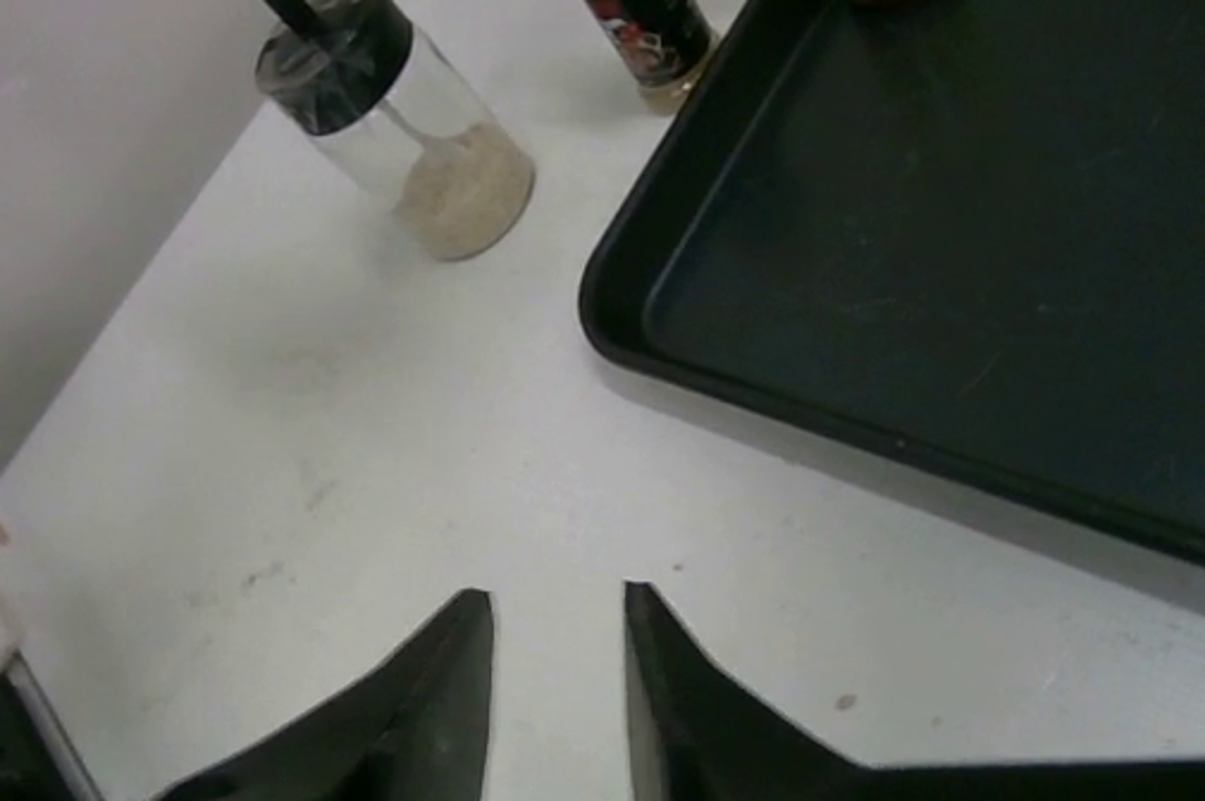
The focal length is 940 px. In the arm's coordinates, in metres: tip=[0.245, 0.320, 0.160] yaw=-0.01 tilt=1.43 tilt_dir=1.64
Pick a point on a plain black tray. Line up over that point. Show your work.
Plain black tray: pixel (1005, 232)
Going straight down, the gripper lands at: (837, 785)
Error right in the picture ≈ 0.081 m
Error up in the picture ≈ 0.158 m
Picture right, in the arm's axes = (cos(yaw), sin(yaw)) = (cos(-0.01), sin(-0.01)) = (1.000, -0.010)
Picture up, in the arm's axes = (-sin(yaw), cos(yaw)) = (0.010, 1.000)
Move = error right × picture right + error up × picture up = 0.081 × (1.000, -0.010) + 0.158 × (0.010, 1.000) = (0.083, 0.157) m
New position = tip + move = (0.245, 0.320) + (0.083, 0.157) = (0.328, 0.477) m
Length of the move = √(0.083² + 0.157²) = 0.178 m
Lined up before moving (within 0.02 m)? 0.178 ≥ 0.02, so no
